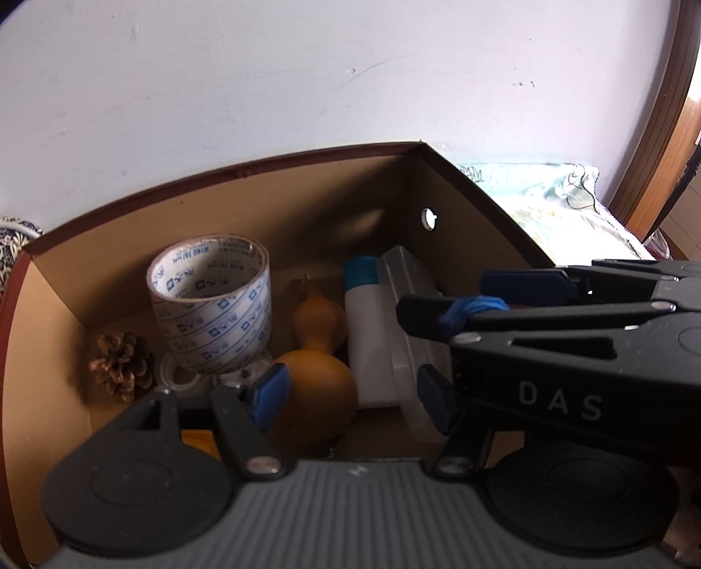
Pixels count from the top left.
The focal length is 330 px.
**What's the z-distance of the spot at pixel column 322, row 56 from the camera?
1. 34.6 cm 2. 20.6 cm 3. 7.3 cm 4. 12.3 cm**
2

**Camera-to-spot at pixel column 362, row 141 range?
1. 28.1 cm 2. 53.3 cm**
1

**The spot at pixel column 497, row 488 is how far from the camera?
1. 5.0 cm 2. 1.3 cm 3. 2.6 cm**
1

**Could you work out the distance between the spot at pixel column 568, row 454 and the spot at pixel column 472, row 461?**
2.3 cm

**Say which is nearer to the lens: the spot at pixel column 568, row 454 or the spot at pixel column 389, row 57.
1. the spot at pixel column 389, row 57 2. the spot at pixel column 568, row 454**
2

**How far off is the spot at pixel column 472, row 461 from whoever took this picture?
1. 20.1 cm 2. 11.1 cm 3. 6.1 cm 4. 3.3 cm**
3

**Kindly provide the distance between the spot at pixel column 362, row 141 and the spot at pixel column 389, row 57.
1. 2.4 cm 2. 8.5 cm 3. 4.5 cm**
2

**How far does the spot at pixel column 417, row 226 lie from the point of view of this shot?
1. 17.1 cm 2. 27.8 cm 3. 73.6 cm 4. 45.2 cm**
2

